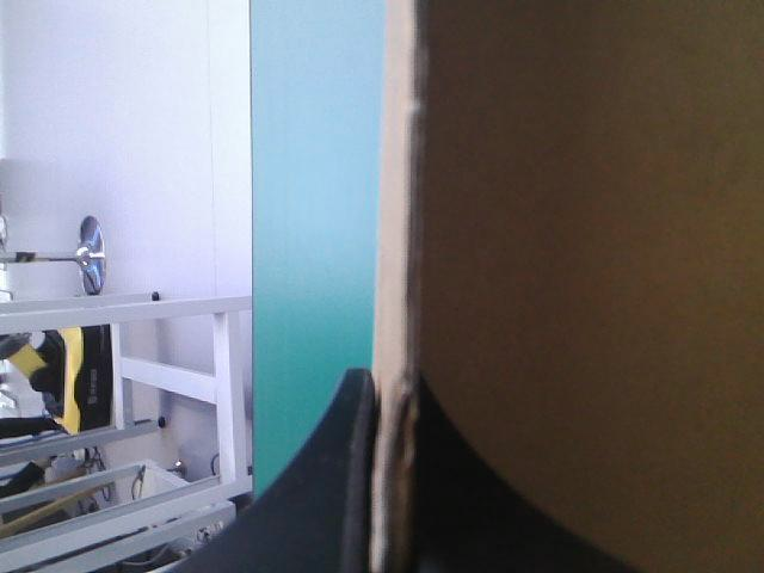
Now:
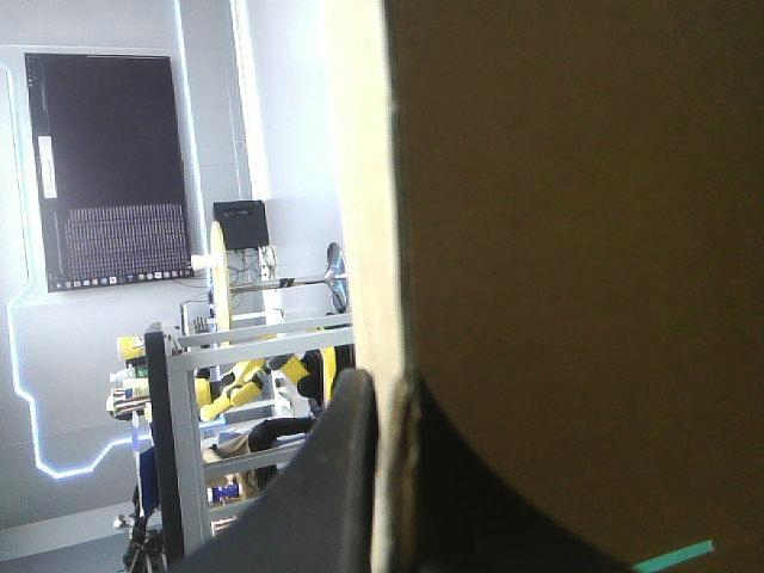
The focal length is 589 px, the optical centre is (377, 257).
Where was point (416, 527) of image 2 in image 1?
on the gripper
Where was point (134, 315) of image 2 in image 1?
out of view
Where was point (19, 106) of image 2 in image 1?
out of view
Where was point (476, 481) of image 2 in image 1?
on the gripper
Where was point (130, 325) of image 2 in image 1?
out of view
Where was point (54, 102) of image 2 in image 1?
out of view
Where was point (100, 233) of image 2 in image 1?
out of view
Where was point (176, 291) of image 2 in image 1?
out of view
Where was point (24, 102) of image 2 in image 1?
out of view
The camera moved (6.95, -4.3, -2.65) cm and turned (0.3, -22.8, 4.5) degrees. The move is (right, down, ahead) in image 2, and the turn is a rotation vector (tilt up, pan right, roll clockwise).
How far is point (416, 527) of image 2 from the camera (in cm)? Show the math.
In image 1: it moves with the camera, so can't triangulate
Estimated depth ≈ 6.7 cm
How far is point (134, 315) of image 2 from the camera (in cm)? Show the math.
In image 1: out of view, so can't triangulate
Estimated depth ≈ 460.1 cm
